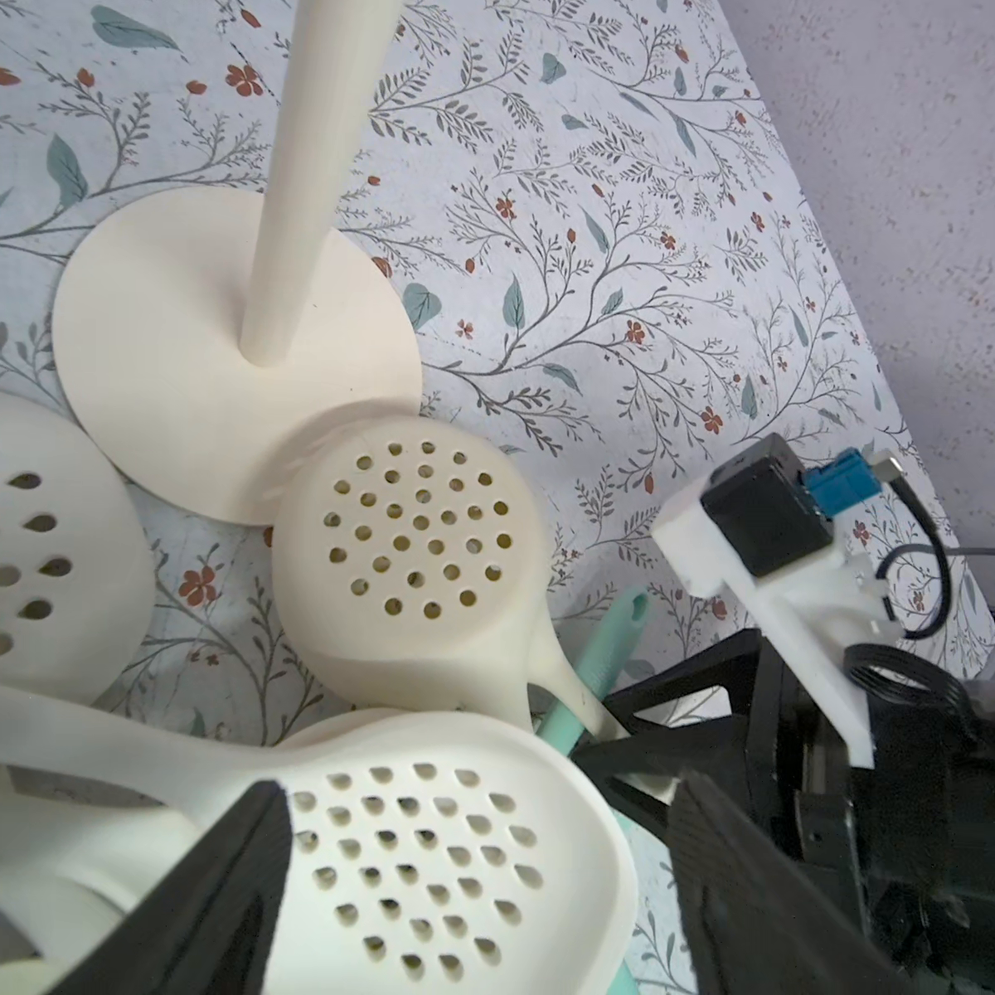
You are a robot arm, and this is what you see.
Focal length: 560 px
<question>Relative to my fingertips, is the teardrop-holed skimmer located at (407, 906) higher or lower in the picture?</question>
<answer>Lower</answer>
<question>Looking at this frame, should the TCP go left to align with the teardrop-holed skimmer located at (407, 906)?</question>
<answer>Yes</answer>
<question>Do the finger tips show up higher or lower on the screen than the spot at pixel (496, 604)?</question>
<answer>Lower</answer>
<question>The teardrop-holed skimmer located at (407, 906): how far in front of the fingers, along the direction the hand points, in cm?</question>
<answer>About 3.4 cm</answer>
